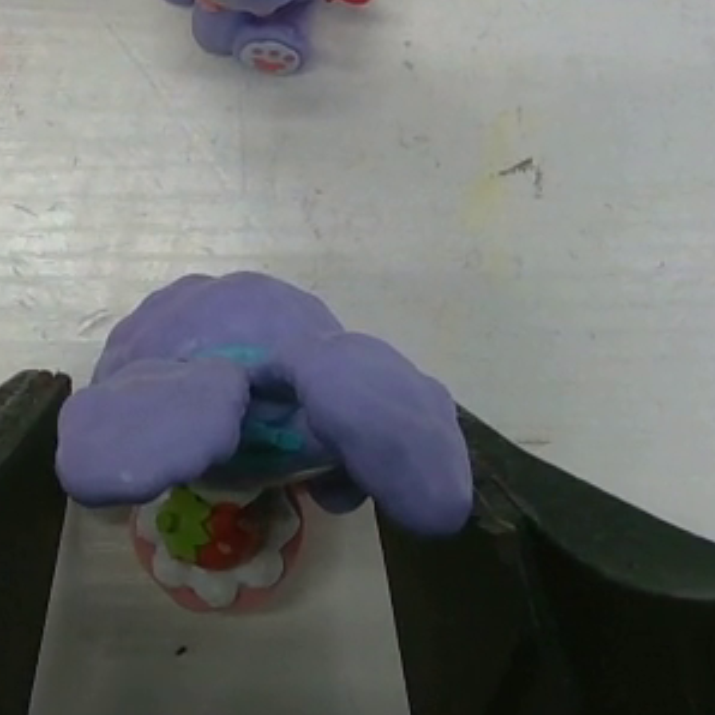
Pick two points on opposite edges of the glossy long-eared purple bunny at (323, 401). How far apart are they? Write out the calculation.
Physical size ≈ 3.3 cm
Endpoints: (92, 382), (453, 413)
Size in pixels = √((453 − 92)² + (413 − 382)²) = 362 px
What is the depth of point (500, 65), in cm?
17.7
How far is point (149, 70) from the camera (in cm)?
17.5
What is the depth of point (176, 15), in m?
0.18
